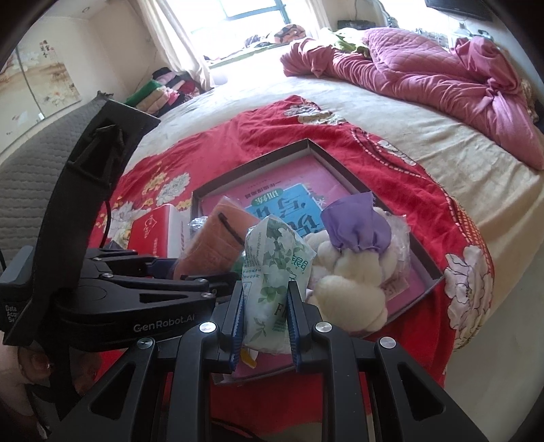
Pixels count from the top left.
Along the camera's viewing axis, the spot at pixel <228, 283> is 16 cm out.
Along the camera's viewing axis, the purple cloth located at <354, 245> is 13 cm out.
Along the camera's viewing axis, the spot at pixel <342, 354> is 6 cm out.
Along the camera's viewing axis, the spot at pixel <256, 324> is 10 cm out.
